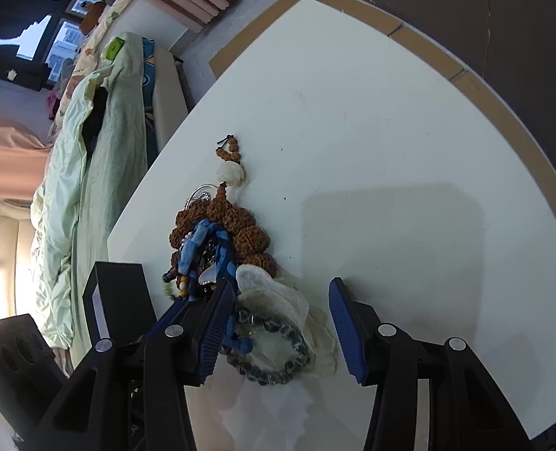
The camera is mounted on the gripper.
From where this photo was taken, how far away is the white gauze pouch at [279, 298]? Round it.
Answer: 13 cm
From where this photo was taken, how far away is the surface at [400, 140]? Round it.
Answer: 11 cm
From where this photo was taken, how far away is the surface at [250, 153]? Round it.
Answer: 18 cm
